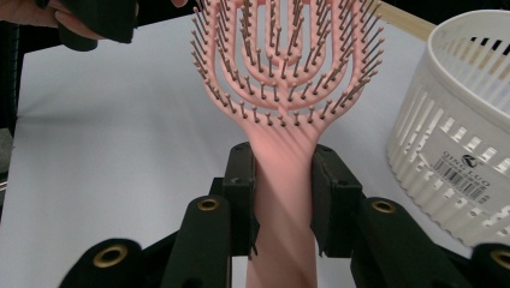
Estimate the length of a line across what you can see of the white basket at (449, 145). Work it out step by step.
Actual size ≈ 14.6 cm
Edge pixels: (448, 21), (448, 231)
Apparent size = 231 - 21 = 210 px
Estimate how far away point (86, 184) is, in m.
0.229
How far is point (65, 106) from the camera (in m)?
0.300
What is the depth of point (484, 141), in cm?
13.2
